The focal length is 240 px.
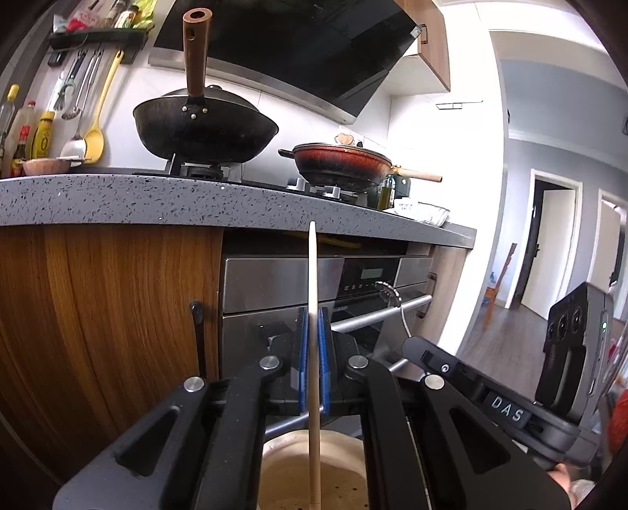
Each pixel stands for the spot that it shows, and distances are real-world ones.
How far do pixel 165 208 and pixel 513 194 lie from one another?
12.364 feet

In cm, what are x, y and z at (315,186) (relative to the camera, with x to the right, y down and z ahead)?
(1.6, -22.8, 75.0)

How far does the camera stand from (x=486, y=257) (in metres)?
0.850

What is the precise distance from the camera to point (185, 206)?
200mm

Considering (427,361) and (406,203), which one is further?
(406,203)

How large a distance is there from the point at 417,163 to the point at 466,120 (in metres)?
0.365

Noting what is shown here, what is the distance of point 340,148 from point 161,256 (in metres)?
0.538

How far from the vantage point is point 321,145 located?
2.020 feet

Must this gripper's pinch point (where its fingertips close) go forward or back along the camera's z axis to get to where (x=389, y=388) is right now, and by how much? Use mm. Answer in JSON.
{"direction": "back", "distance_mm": 67}

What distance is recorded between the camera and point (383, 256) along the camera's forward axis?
482 mm

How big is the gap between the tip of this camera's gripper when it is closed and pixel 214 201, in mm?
155

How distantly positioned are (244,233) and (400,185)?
90.8 cm

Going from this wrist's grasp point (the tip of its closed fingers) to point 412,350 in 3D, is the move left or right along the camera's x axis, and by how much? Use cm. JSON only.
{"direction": "right", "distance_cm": 7.5}

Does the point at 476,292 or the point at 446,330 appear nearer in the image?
the point at 476,292

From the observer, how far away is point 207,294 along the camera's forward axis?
26.6cm

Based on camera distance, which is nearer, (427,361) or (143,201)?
(427,361)

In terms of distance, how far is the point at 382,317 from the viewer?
44.9 cm

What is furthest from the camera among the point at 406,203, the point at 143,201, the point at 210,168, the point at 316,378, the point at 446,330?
the point at 446,330

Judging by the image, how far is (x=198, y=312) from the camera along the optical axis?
24.9 centimetres

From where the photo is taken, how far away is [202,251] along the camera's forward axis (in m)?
0.250

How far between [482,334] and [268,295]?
228.9cm

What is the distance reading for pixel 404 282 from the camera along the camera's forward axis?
0.567 m

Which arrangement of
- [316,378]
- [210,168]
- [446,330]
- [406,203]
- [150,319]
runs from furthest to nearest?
[446,330] > [406,203] > [210,168] > [150,319] > [316,378]

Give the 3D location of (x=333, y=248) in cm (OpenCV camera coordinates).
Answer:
(4.1, -1.6, 43.6)

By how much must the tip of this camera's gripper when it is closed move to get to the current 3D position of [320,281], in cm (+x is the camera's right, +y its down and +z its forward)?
(1.5, 0.3, 24.6)

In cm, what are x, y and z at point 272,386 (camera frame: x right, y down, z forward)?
(-1.3, 4.2, 7.0)

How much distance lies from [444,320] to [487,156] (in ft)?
2.600
